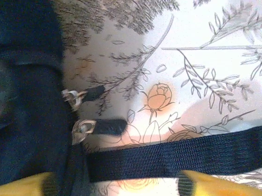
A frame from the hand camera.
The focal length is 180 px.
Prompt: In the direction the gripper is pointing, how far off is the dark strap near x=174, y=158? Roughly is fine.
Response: roughly 1 inch

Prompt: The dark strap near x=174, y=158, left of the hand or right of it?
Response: right

